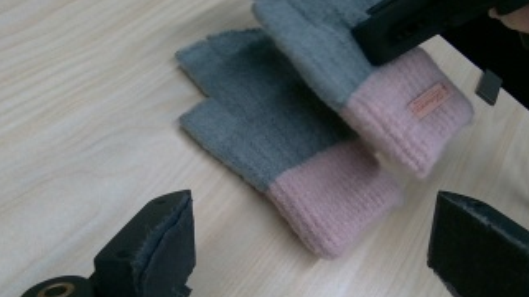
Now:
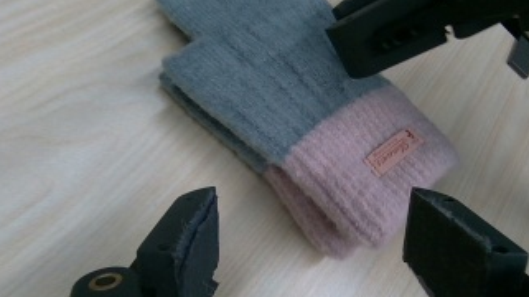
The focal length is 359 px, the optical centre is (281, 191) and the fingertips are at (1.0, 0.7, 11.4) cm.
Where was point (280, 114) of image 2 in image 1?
[267, 156]
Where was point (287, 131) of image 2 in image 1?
[272, 167]
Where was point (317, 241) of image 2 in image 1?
[311, 245]
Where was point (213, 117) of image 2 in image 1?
[217, 156]
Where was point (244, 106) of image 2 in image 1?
[239, 150]
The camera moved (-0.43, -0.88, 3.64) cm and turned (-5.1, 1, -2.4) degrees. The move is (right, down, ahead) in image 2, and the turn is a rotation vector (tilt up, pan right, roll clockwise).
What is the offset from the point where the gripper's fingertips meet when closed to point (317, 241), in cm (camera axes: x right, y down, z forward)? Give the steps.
Same point in image 1: (311, 245)
Lens distortion: small
Without the rotation = (311, 245) rotated by (5.1, -1, 2.4) degrees = (303, 214)
Disparity in y = 214 - 241 = -27 px
Pixels from centre = 214 - 191 = 23 px
Depth = (focal length * move down - pixels from centre * move ahead) / disparity = (359 * (-0.88) - 23 * 3.64) / (-27) = (-315.92 - 83.72) / (-27) = -399.64 / (-27) = 14.8 cm
Right of the camera = (x - centre x) * depth / focal length = (317 - 281) * 14.8 / 359 = 1.5 cm
Down from the camera = (y - centre y) * depth / focal length = (241 - 191) * 14.8 / 359 = 2.1 cm
Offset = (right, down, depth) - fingertips = (1.5, 2.1, 14.8) - (1.0, 0.7, 11.4) = (0.5, 1.4, 3.4) cm
Between the fingers? no
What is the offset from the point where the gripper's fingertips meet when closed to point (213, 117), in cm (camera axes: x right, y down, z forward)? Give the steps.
Same point in image 1: (217, 156)
Lens distortion: small
Without the rotation = (217, 156) rotated by (5.1, -1, 2.4) degrees = (212, 120)
Disparity in y = 120 - 117 = 3 px, too small to triangulate
Depth ≈ 16.3 cm
Right of the camera = (x - centre x) * depth / focal length = (213 - 281) * 16.3 / 359 = -3.1 cm
Down from the camera = (y - centre y) * depth / focal length = (117 - 191) * 16.3 / 359 = -3.4 cm
Offset = (right, down, depth) - fingertips = (-3.1, -3.4, 16.3) - (1.0, 0.7, 11.4) = (-4.1, -4.1, 4.9) cm
Between the fingers? no
